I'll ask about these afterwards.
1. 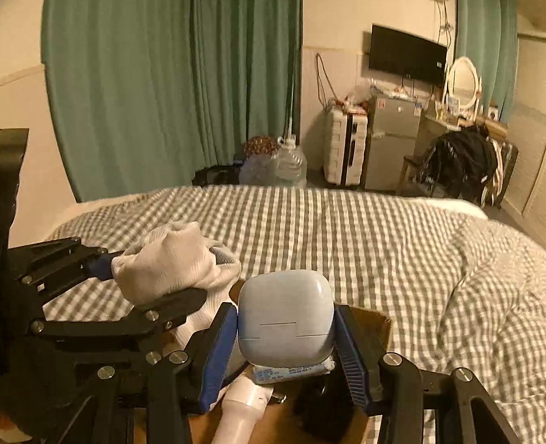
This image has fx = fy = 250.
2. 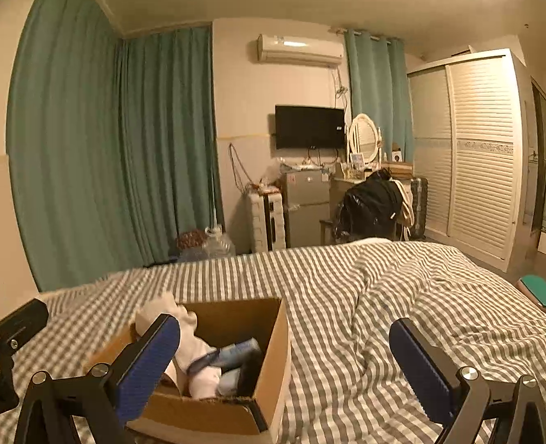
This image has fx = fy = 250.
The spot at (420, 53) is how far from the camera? From the viewpoint of this photo, the spot at (420, 53) is 238.4 centimeters away.
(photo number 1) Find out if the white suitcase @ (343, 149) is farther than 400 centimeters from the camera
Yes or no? No.
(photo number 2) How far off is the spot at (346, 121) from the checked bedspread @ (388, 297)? distance from the checked bedspread @ (388, 297) to the spot at (346, 121) is roughly 245.3 centimeters
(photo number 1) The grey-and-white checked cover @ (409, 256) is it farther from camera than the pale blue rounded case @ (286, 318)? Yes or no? Yes.
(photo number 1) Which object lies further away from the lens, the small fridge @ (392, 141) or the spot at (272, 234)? As for the small fridge @ (392, 141) and the spot at (272, 234), the farther away is the small fridge @ (392, 141).
